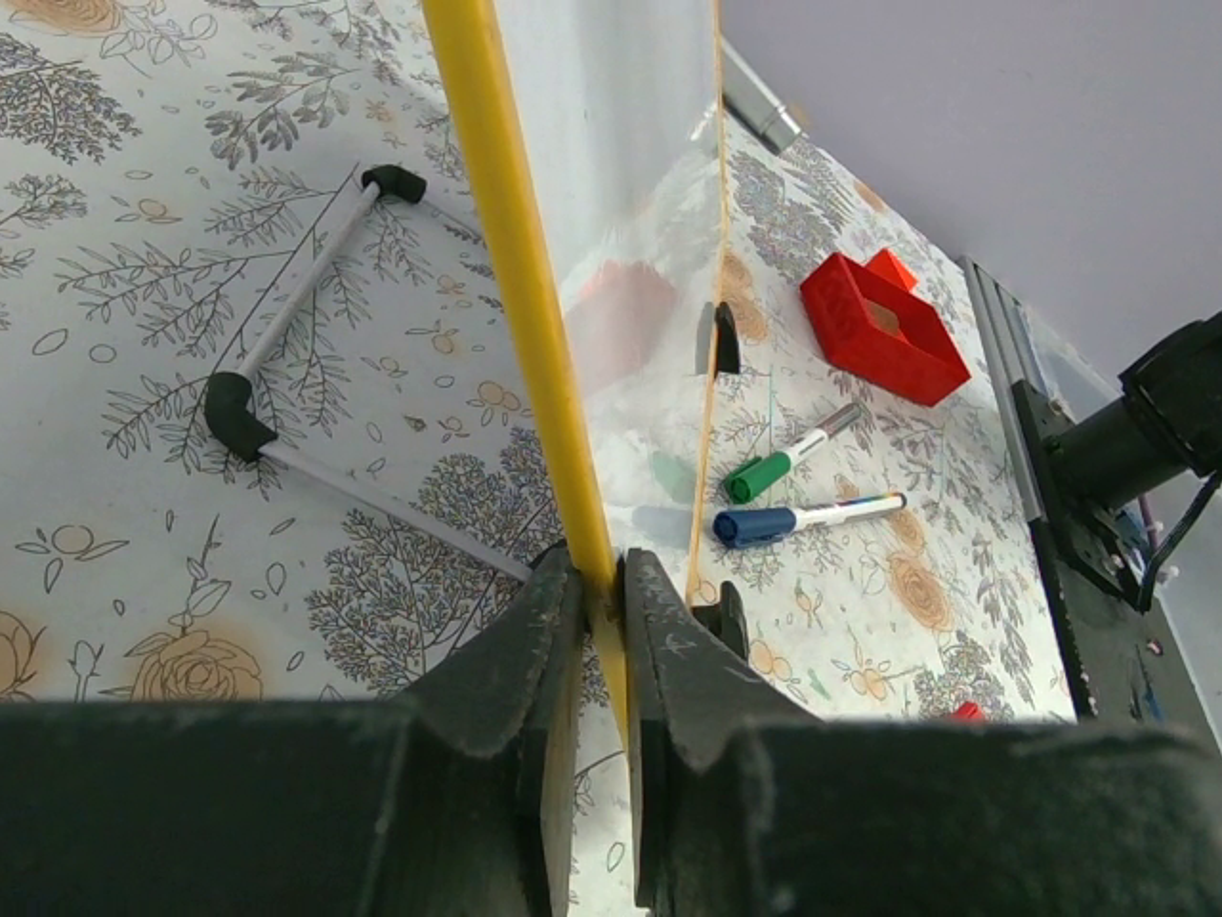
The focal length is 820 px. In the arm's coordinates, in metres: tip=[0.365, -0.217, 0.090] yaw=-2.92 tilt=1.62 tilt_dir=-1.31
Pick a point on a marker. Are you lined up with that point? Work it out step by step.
Marker: pixel (745, 526)
Going straight down, the gripper lands at: (420, 740)
Error right in the image ≈ 0.110 m
Error up in the image ≈ 0.111 m
Image right, in the arm's axes = (cos(yaw), sin(yaw)) = (cos(-2.92), sin(-2.92)) = (-0.976, -0.220)
Image up, in the arm's axes = (-sin(yaw), cos(yaw)) = (0.220, -0.976)
Move = error right × image right + error up × image up = 0.110 × (-0.976, -0.220) + 0.111 × (0.220, -0.976) = (-0.083, -0.133) m
New position = tip + move = (0.365, -0.217) + (-0.083, -0.133) = (0.282, -0.350) m
Length of the move = √((-0.083)² + (-0.133)²) = 0.157 m
Lined up (within 0.02 m)? 0.157 ≥ 0.02, so no
